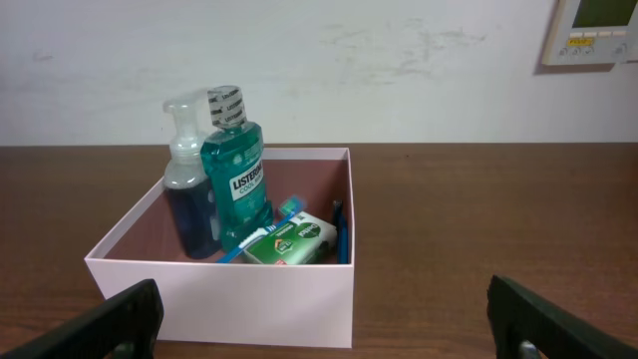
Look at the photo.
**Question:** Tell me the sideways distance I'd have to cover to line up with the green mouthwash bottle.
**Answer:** left 7.8 centimetres

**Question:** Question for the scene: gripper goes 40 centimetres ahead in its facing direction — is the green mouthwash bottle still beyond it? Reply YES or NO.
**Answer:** NO

